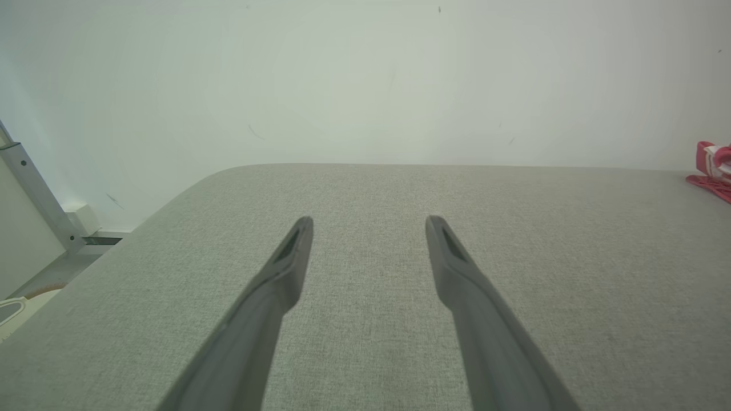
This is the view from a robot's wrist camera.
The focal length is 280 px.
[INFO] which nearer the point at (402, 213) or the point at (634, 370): the point at (634, 370)
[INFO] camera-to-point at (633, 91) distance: 548 mm
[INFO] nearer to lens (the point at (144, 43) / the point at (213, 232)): the point at (213, 232)
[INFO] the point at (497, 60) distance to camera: 543 mm
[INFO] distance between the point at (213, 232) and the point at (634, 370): 397 mm
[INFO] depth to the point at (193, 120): 642 mm
